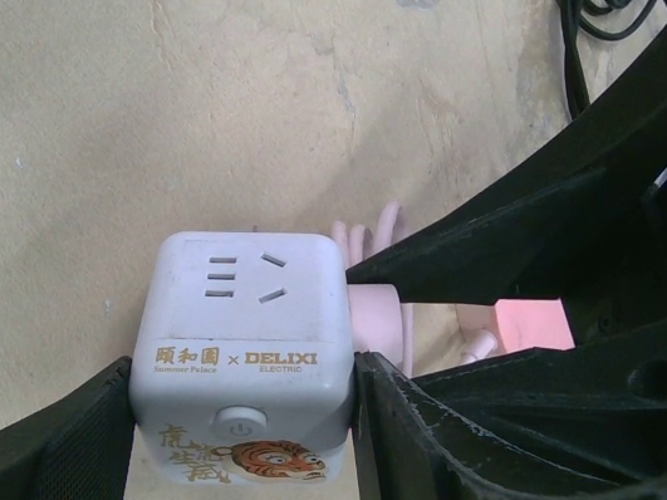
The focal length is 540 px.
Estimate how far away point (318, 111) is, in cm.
25.3
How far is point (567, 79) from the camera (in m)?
0.360
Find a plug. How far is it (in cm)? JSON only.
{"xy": [240, 387], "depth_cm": 12.8}
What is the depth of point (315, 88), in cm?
25.2
